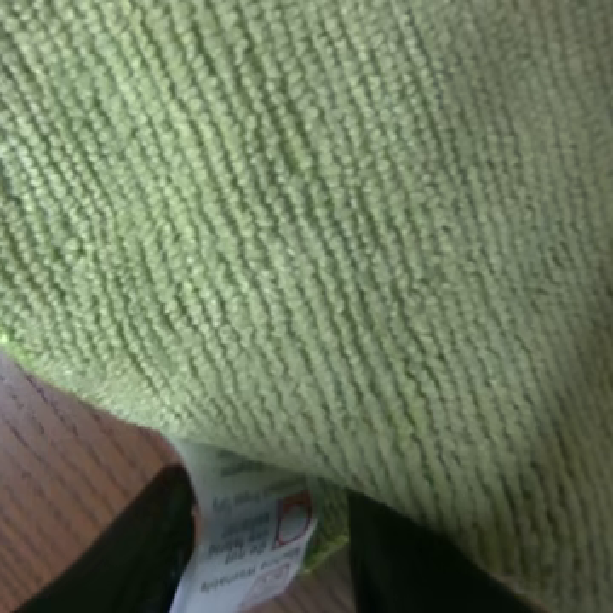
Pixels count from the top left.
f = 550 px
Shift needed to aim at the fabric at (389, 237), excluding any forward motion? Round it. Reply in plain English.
Along its own axes, the gripper should go toward the fabric at (389, 237) by 1 inch right and 2 inches up.
